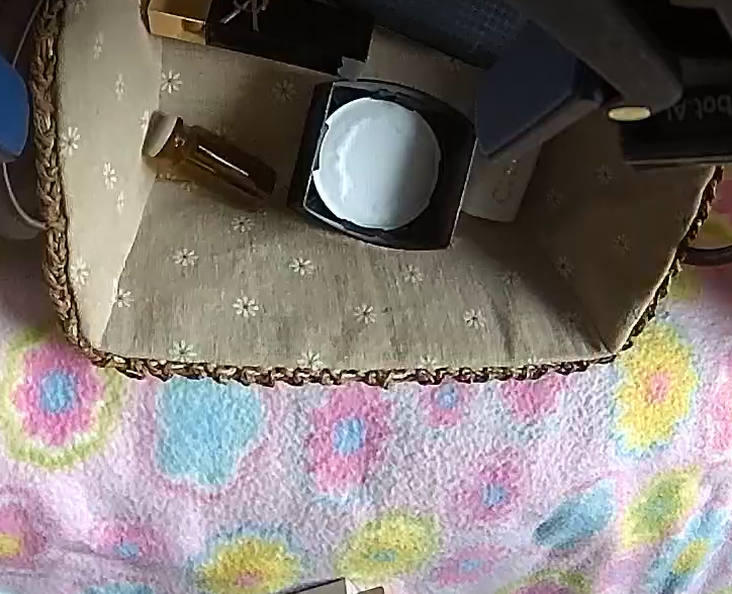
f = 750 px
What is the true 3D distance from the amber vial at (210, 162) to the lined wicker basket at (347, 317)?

Approximately 3.3 in.

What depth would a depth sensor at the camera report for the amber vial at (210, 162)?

The amber vial at (210, 162) sits about 11.6 in away.

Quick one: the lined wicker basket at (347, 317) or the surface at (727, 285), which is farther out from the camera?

The surface at (727, 285) is deeper.

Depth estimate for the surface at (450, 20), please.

That's 11.1 in.

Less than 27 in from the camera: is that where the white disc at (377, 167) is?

yes

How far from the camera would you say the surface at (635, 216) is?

Roughly 11.7 in.

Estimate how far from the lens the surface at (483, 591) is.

15.4 in, roughly.

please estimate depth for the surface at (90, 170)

Maybe 8.8 in.

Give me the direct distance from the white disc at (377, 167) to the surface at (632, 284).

They're about 4.6 in apart.

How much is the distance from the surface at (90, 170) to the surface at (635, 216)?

About 8.3 in apart.

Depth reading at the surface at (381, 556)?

Looks like 13.2 in.

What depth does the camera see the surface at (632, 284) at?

The surface at (632, 284) sits about 11.8 in away.

